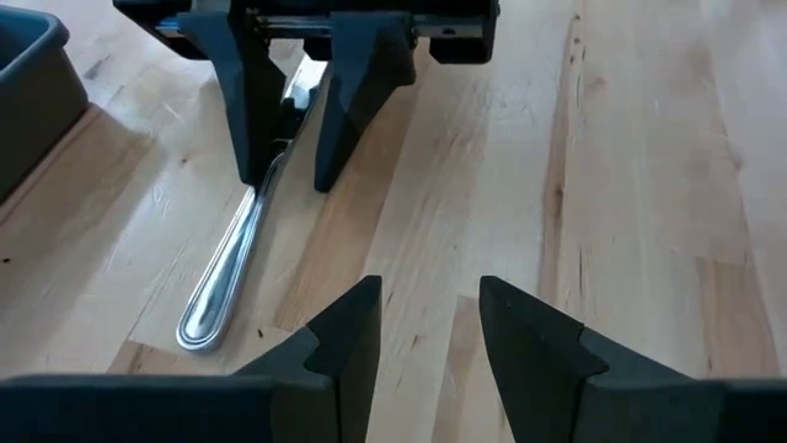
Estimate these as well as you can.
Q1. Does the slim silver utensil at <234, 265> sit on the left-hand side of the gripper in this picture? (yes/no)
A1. yes

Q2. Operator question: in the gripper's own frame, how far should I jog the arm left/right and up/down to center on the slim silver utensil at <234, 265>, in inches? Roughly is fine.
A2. 3 to the left; 1 down

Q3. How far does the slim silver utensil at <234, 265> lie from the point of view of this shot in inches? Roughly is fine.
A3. 7

